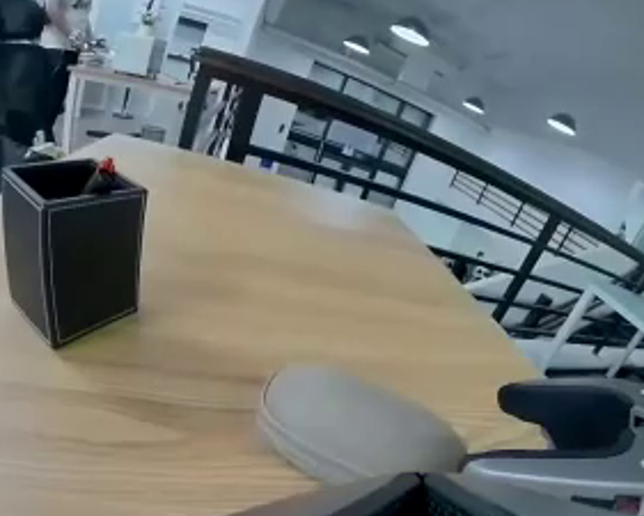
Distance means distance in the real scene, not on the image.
As the crow flies, the spot at (175, 322) to the spot at (271, 485) is 18.7 cm.
A string stretched from the spot at (271, 186) to the spot at (134, 296) would measure 59.0 cm.
Between the spot at (271, 186) and the spot at (134, 296), the nearer to the camera turns out to be the spot at (134, 296).
The spot at (173, 86) appears at a camera distance of 240.9 cm.
The spot at (448, 409) lies at roughly 32.0 cm from the camera.
